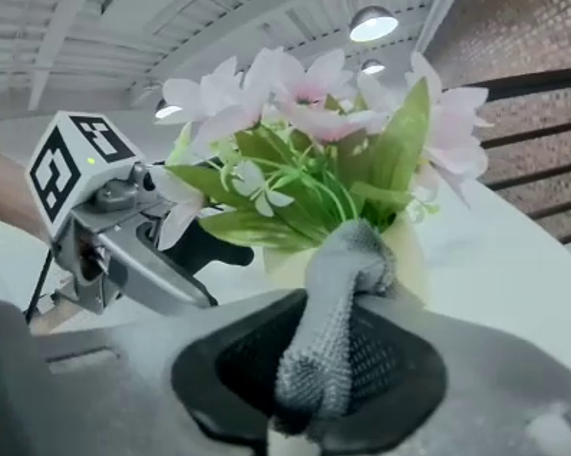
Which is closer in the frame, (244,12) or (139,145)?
(244,12)

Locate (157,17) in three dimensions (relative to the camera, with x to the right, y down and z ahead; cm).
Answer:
(-145.4, -206.4, 146.2)

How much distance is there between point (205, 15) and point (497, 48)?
3.593 meters

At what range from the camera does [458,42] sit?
177.5 cm

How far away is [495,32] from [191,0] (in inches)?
126.07

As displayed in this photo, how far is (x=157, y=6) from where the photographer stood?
129.5 centimetres

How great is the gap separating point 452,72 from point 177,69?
15.257 feet

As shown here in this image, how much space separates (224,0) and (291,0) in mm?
871

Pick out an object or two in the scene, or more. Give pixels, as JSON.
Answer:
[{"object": "grey knitted cloth", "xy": [334, 306]}]

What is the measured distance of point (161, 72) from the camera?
285.2cm

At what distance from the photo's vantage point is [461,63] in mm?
1982

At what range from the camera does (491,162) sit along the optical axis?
6.881ft

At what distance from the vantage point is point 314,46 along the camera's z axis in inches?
133.79

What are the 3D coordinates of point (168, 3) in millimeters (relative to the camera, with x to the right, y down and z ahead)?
(-1257, -2072, 1310)

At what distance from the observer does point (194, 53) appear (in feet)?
8.160

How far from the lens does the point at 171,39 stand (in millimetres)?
2276
